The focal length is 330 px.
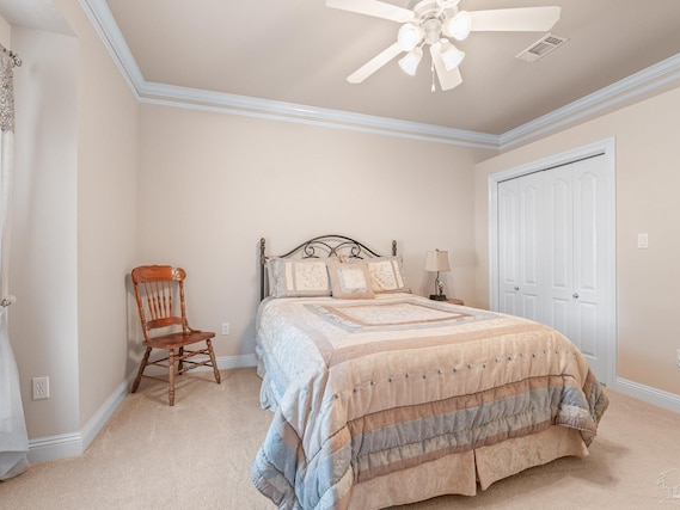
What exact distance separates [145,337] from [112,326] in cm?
28

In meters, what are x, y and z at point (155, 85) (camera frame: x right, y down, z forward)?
(-1.71, -1.58, 3.08)

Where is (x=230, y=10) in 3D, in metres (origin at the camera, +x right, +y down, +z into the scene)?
(-0.72, -1.60, 2.16)

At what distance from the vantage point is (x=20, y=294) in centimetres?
175

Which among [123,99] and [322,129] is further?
[322,129]

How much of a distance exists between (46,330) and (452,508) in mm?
2237

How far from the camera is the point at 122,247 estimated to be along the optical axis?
2646 millimetres

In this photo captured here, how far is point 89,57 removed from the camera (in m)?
2.01

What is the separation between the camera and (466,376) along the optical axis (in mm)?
1495

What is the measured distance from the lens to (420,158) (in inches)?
161

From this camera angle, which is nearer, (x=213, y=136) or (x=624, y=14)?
(x=624, y=14)

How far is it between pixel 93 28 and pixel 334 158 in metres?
2.22

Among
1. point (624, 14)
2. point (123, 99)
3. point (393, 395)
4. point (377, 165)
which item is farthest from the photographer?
point (377, 165)

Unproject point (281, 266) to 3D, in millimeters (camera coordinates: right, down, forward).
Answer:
(-555, 114, 3132)

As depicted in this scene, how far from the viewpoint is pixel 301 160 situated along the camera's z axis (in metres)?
3.57

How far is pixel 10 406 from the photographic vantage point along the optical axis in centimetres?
161

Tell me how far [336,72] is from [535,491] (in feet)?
10.4

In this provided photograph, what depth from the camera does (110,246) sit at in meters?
2.37

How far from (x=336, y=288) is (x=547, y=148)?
8.49ft

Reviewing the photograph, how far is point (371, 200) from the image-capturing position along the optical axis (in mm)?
3855

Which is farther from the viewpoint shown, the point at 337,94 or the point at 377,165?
the point at 377,165

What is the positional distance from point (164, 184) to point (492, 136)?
13.2 ft

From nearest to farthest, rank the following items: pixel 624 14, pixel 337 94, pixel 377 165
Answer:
1. pixel 624 14
2. pixel 337 94
3. pixel 377 165
